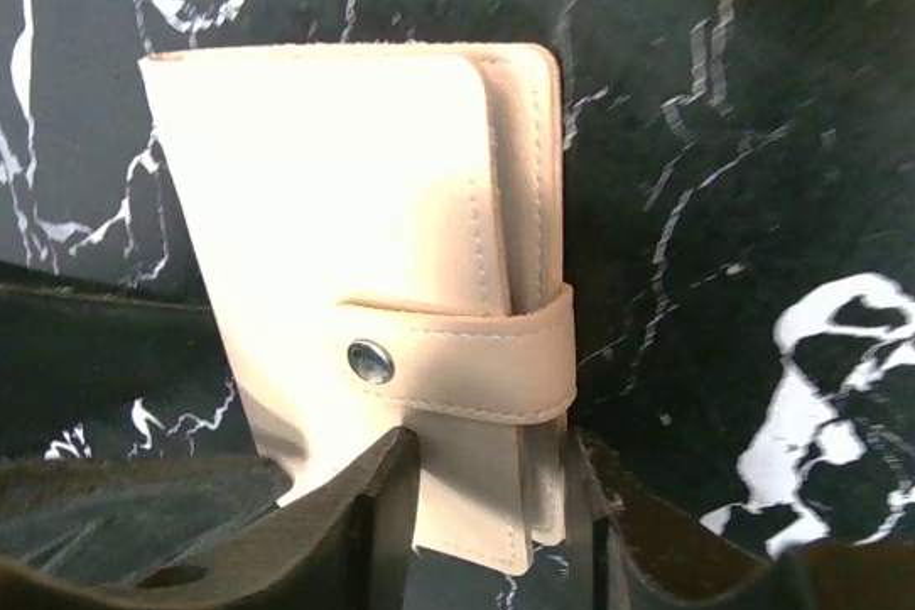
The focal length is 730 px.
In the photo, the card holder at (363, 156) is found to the left of the gripper.
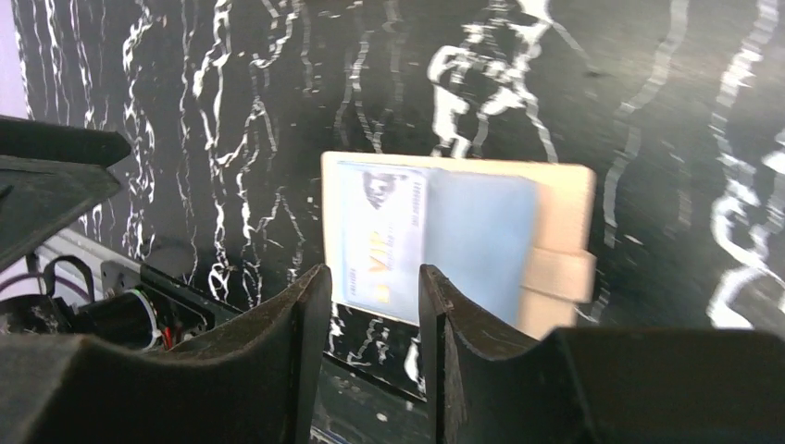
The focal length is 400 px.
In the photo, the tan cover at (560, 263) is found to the right of the gripper.
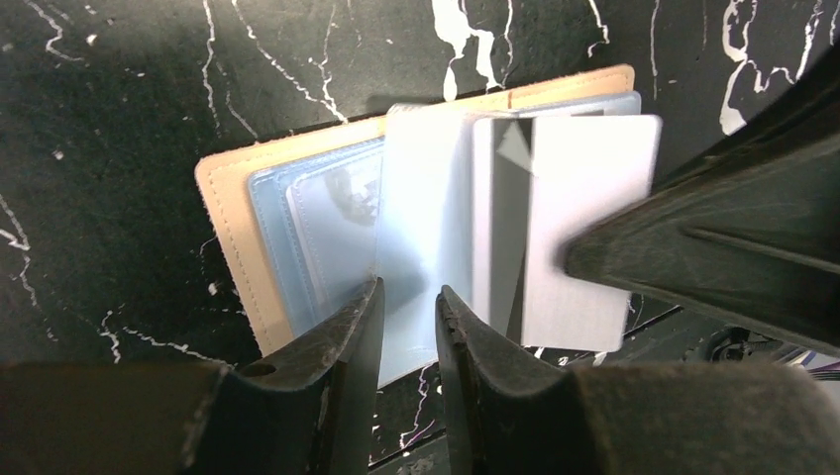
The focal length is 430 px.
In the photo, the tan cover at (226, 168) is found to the left of the gripper.
